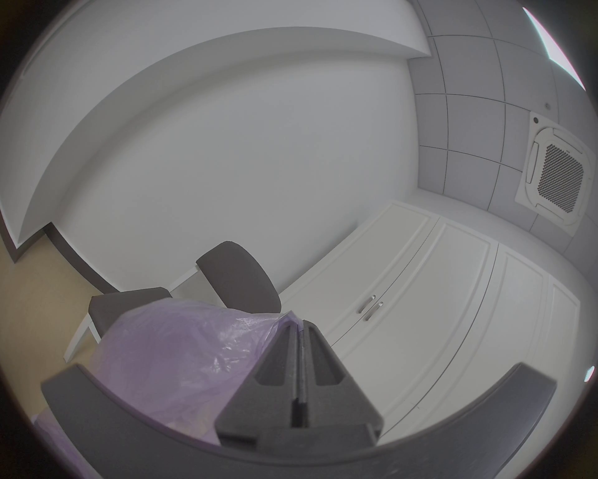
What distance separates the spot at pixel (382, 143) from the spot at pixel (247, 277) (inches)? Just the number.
55
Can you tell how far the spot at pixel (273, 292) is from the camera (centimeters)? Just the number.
64
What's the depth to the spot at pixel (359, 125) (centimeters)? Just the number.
93
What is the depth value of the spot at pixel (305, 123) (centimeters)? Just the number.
75
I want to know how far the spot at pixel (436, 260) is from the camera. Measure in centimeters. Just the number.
64
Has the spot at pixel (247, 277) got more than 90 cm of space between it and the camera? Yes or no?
no
